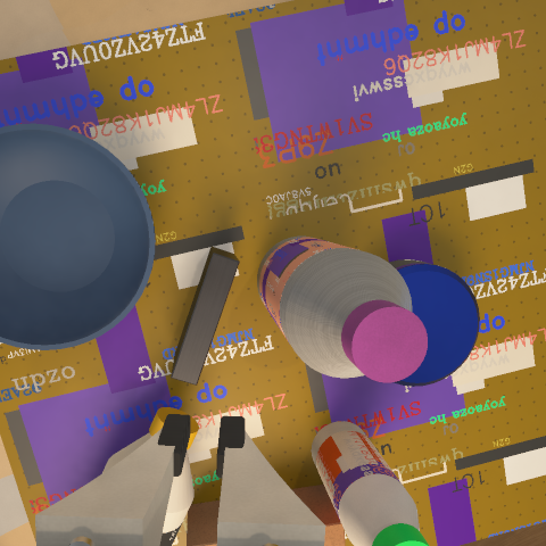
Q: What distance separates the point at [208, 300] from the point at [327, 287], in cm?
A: 9
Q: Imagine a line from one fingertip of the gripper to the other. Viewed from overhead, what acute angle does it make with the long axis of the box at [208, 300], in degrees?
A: 73
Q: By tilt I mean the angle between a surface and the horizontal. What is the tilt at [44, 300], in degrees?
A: 29
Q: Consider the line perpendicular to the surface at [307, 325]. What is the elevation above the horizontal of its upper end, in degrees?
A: 31
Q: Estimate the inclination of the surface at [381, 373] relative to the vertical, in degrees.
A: 90
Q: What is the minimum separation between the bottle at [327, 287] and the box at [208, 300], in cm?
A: 2
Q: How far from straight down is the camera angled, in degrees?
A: 12
